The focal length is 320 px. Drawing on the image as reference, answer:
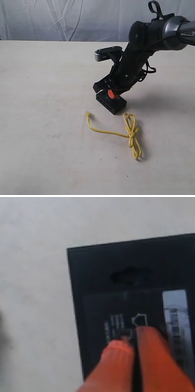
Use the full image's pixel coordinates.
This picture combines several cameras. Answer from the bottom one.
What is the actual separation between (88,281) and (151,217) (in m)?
0.037

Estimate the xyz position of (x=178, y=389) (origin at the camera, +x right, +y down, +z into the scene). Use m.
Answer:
(0.019, 0.023, 0.078)

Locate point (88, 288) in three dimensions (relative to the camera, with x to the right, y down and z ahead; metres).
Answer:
(-0.003, -0.002, 0.121)

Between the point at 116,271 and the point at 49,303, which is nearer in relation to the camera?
the point at 116,271

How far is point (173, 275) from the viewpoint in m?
0.112

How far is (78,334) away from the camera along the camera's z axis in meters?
0.125

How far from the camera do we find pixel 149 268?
0.114m

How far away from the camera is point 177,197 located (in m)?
0.122

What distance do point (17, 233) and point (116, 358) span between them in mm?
78

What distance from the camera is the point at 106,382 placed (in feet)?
0.268

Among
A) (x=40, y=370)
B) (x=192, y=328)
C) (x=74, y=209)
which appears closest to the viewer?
(x=192, y=328)

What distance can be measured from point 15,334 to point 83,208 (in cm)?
6.5

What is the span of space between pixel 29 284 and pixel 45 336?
2.4 cm

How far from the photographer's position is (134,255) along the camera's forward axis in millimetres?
115

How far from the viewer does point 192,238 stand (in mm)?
109

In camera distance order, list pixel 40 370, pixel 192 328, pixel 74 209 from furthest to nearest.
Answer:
pixel 40 370, pixel 74 209, pixel 192 328

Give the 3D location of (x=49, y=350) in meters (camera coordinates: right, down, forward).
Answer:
(-0.021, 0.025, 0.151)

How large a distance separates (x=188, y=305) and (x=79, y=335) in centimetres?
4.3

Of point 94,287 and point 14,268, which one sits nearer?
point 94,287

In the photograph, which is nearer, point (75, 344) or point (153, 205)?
point (153, 205)

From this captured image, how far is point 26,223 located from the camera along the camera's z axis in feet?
0.464

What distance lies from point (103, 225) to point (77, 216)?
0.039ft

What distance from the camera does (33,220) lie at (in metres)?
0.140
